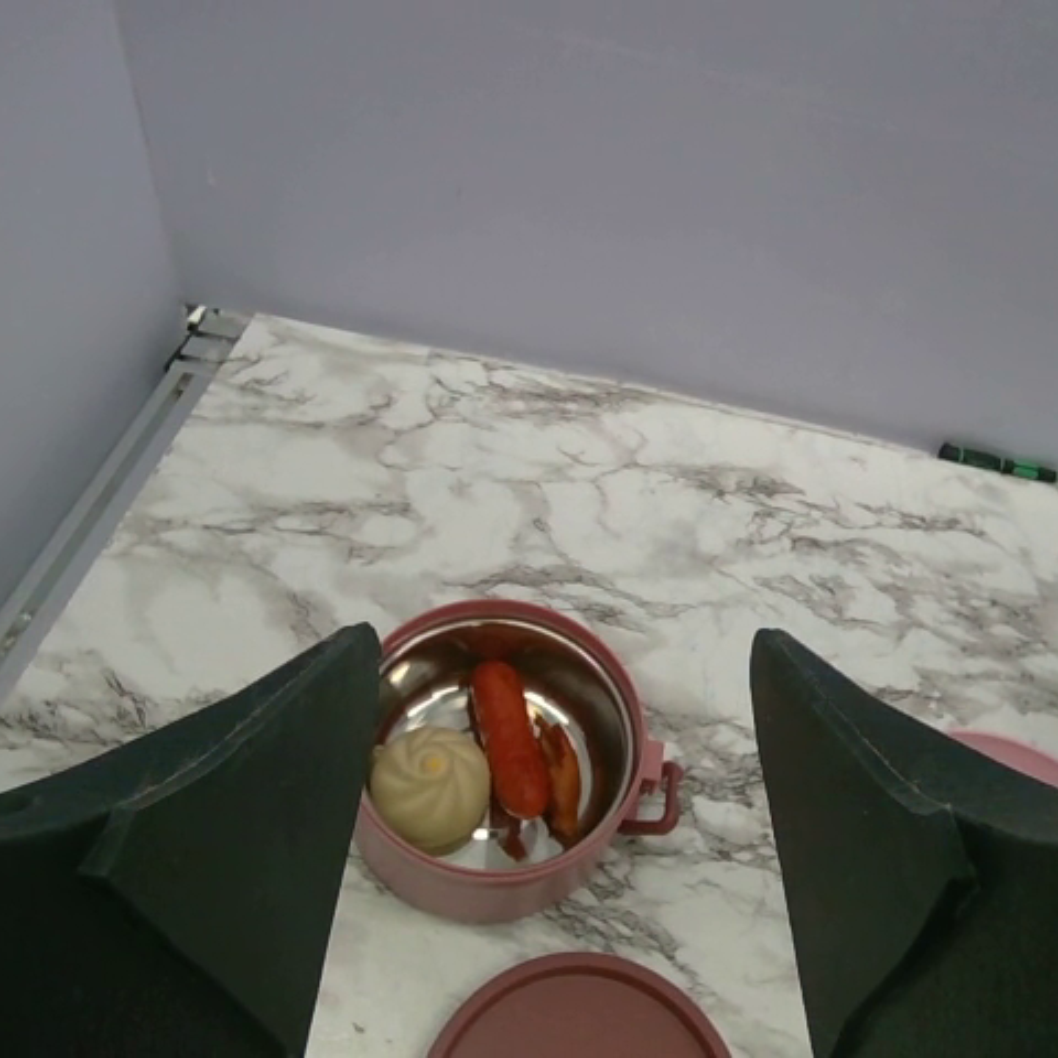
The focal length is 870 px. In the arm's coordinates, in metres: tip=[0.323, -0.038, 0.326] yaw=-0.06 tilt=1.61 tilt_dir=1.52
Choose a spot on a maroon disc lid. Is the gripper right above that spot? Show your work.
Maroon disc lid: at (558, 1003)
Where the gripper would land: (452, 1054)
Offset right in the image ≈ 0.045 m
Offset up in the image ≈ 0.021 m
Image right, in the arm's axes = (cos(yaw), sin(yaw)) = (cos(-0.06), sin(-0.06)) = (0.998, -0.060)
Image up, in the arm's axes = (-sin(yaw), cos(yaw)) = (0.060, 0.998)
Move = offset right × image right + offset up × image up = 0.045 × (0.998, -0.060) + 0.021 × (0.060, 0.998) = (0.046, 0.018) m
New position = tip + move = (0.323, -0.038) + (0.046, 0.018) = (0.369, -0.020) m
Length of the move = √(0.046² + 0.018²) = 0.049 m
Lined up (within 0.02 m)? 0.049 ≥ 0.02, so no
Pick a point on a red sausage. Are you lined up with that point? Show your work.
Red sausage: at (499, 704)
Where the gripper would land: (452, 1054)
Offset right in the image ≈ 0.005 m
Offset up in the image ≈ 0.156 m
Image right, in the arm's axes = (cos(yaw), sin(yaw)) = (cos(-0.06), sin(-0.06)) = (0.998, -0.060)
Image up, in the arm's axes = (-sin(yaw), cos(yaw)) = (0.060, 0.998)
Move = offset right × image right + offset up × image up = 0.005 × (0.998, -0.060) + 0.156 × (0.060, 0.998) = (0.014, 0.155) m
New position = tip + move = (0.323, -0.038) + (0.014, 0.155) = (0.337, 0.117) m
Length of the move = √(0.014² + 0.155²) = 0.156 m
Lined up (within 0.02 m)? 0.156 ≥ 0.02, so no
